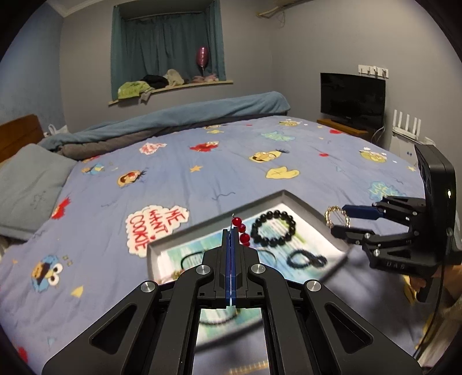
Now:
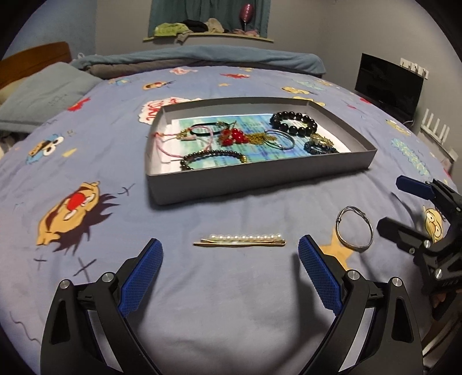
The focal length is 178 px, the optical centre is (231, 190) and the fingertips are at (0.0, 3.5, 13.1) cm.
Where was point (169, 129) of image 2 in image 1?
[161, 266]
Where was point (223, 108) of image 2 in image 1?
[206, 229]
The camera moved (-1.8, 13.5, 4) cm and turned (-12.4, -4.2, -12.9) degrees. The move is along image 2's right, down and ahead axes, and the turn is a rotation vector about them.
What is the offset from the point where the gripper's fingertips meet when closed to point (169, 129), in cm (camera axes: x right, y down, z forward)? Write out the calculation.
Same point in image 1: (161, 266)
Lens distortion: too large to triangulate
Estimated depth ≈ 25.6 cm
Right of the camera ≈ -9.7 cm
Down from the camera ≈ -9.5 cm
Offset = (right, down, depth) - fingertips = (-9.7, -9.5, 25.6) - (0.0, 3.5, 13.1) = (-9.7, -13.0, 12.5) cm
Would the fingertips close on that exact spot? no
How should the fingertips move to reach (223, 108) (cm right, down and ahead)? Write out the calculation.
Same point in image 1: (206, 229)
Lens distortion: too large to triangulate
Estimated depth ≈ 28.7 cm
Right of the camera ≈ -1.4 cm
Down from the camera ≈ -14.3 cm
Offset = (right, down, depth) - fingertips = (-1.4, -14.3, 28.7) - (0.0, 3.5, 13.1) = (-1.4, -17.8, 15.6) cm
Would the fingertips close on that exact spot? no
